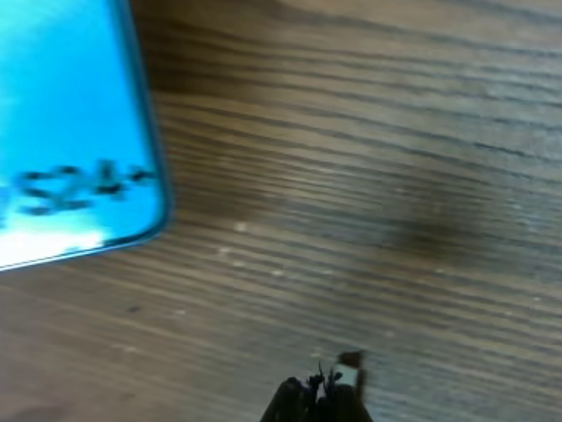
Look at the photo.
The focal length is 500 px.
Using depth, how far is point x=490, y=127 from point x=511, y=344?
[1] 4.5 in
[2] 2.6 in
2

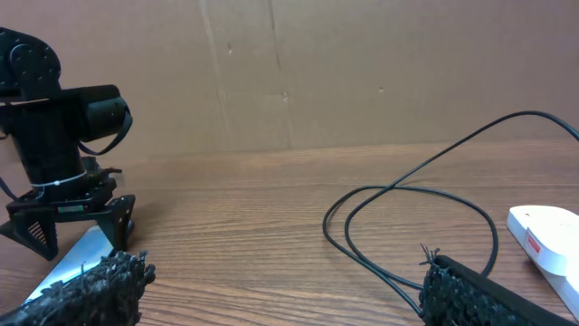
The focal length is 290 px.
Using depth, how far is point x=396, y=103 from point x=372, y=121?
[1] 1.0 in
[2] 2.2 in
2

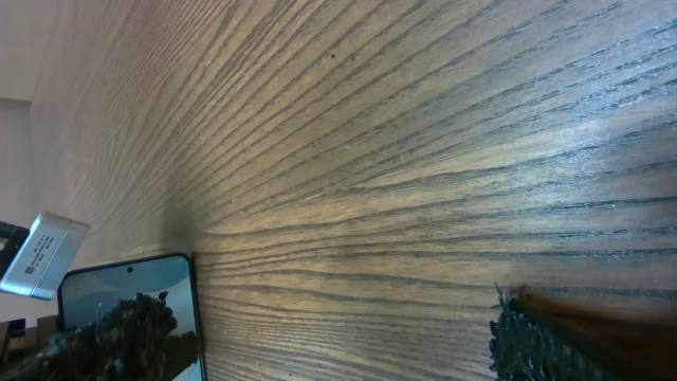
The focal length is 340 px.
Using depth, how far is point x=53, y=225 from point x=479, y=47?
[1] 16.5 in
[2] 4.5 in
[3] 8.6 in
3

